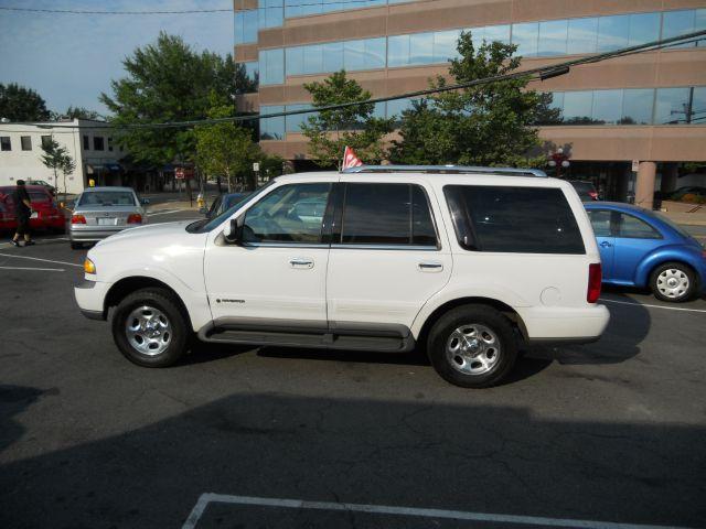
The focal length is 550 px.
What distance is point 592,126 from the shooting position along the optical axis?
34.1 metres

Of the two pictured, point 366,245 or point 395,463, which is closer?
point 395,463

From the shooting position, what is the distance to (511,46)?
84.7 feet

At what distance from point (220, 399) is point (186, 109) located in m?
47.8

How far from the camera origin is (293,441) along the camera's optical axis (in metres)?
4.03

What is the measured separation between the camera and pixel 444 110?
2692 cm

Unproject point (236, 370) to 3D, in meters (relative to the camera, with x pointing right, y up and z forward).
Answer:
(-1.15, -1.05, 5.45)

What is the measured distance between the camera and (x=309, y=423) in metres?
4.31

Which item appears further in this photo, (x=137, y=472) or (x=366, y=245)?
(x=366, y=245)

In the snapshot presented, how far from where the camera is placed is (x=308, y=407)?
15.1 feet

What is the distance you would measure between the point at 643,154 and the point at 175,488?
36360 mm

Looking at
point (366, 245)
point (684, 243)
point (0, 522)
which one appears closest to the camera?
point (0, 522)

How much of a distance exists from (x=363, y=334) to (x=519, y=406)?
4.91 ft

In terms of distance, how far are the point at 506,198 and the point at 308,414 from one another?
2.59 m

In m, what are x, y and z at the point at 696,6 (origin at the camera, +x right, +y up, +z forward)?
(19.35, 14.56, 31.06)

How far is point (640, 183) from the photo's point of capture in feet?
112

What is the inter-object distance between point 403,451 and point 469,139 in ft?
78.4

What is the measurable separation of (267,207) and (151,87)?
47874 mm

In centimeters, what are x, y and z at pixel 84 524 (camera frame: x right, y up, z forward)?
(-149, -144, 306)

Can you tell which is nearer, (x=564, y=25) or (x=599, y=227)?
(x=599, y=227)

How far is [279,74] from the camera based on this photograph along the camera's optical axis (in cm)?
4434

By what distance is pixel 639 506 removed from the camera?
3303 millimetres

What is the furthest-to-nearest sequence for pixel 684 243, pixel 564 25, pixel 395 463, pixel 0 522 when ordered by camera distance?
pixel 564 25 → pixel 684 243 → pixel 395 463 → pixel 0 522
